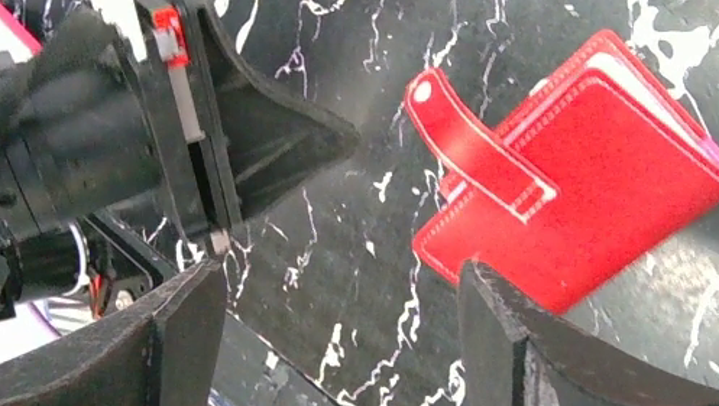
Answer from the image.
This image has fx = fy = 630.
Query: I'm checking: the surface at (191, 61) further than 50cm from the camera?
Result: No
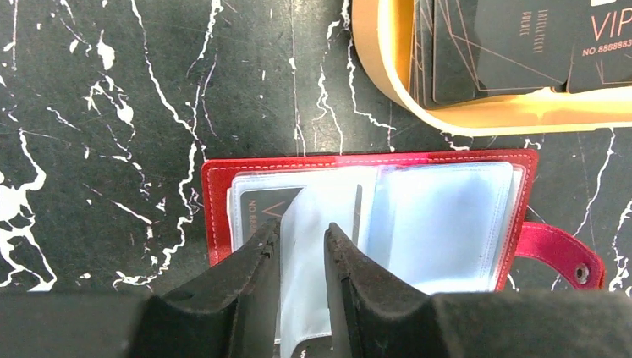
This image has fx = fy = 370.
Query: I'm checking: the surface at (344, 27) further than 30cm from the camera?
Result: No
